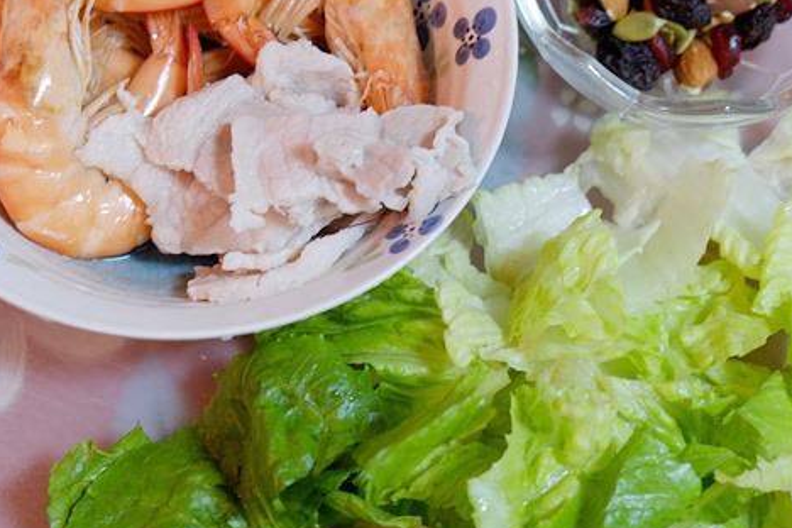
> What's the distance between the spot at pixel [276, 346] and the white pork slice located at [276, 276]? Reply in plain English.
In the real scene, the spot at pixel [276, 346] and the white pork slice located at [276, 276] are separated by 2.1 cm, point to point.
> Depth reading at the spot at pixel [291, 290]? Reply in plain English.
Seen from the camera, the spot at pixel [291, 290] lies at a depth of 38.5 cm.
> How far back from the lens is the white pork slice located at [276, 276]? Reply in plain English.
The estimated depth of the white pork slice located at [276, 276] from the camera is 38.7 cm.
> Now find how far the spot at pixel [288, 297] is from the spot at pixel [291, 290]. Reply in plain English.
The distance of the spot at pixel [291, 290] from the spot at pixel [288, 297] is about 0.3 cm.
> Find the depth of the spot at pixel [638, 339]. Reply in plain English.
From the lens, the spot at pixel [638, 339] is about 40.9 cm away.
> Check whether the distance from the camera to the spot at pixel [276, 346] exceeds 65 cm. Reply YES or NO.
NO
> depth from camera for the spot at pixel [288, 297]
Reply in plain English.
The spot at pixel [288, 297] has a depth from the camera of 38.2 cm.
